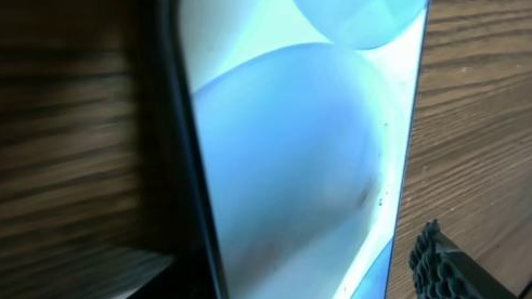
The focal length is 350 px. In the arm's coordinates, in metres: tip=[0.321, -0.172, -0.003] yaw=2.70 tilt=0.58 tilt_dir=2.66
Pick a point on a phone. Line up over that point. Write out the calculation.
Phone: at (288, 21)
Spot straight below the gripper: (298, 239)
Error right in the picture ≈ -0.001 m
Error up in the picture ≈ 0.059 m
Picture right, in the arm's axes = (cos(yaw), sin(yaw)) = (cos(2.70), sin(2.70)) = (-0.904, 0.427)
Picture up, in the arm's axes = (-sin(yaw), cos(yaw)) = (-0.427, -0.904)
Move = error right × picture right + error up × picture up = -0.001 × (-0.904, 0.427) + 0.059 × (-0.427, -0.904) = (-0.024, -0.054) m
Goal = tip + move = (0.321, -0.172) + (-0.024, -0.054) = (0.297, -0.226) m
Length of the move = √((-0.024)² + (-0.054)²) = 0.059 m
Lined up before the move (within 0.02 m)? 0.059 ≥ 0.02, so no
